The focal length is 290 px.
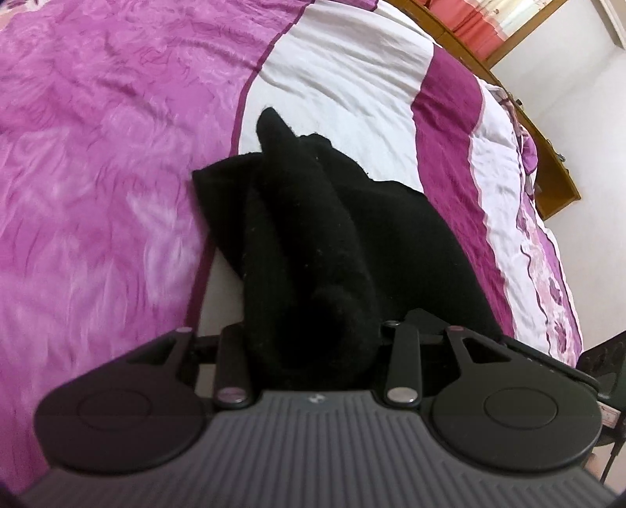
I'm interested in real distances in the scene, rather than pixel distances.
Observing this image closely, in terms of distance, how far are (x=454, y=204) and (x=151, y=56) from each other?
1.674 ft

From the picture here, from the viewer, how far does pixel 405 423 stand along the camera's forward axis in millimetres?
50

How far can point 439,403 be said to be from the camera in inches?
2.14

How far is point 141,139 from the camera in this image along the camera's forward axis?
19.4 centimetres

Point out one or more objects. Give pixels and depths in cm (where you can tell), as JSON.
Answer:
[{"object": "bed", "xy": [352, 90], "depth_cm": 44.3}, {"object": "black garment", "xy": [313, 242]}]

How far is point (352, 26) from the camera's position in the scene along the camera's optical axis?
49.8 centimetres

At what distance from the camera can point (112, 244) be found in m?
0.147

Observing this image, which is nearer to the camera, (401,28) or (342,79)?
(342,79)

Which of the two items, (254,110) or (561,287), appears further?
(561,287)

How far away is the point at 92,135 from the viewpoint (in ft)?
0.548

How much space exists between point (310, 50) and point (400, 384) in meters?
0.545

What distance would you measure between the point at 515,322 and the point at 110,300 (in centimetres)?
54.5

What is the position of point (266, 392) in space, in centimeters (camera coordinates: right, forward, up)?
(-1.2, 6.2, -3.6)

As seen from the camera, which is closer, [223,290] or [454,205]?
[223,290]

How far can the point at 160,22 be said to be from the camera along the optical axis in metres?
0.286

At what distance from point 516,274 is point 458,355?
0.550 metres

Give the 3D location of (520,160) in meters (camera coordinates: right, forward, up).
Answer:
(0.626, 0.717, 0.252)

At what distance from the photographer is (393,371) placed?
0.229 feet
